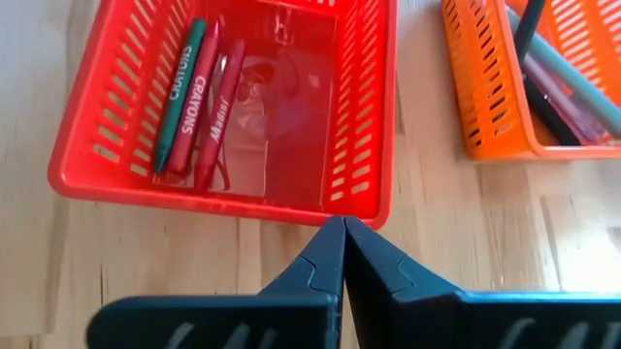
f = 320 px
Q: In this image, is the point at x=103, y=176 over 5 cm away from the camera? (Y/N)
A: Y
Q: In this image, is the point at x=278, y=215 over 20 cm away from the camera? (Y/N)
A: N
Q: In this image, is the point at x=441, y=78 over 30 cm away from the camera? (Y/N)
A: N
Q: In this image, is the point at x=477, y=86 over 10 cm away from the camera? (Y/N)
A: Y
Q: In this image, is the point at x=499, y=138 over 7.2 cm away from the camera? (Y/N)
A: Y
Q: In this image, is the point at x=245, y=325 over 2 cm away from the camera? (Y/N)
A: Y
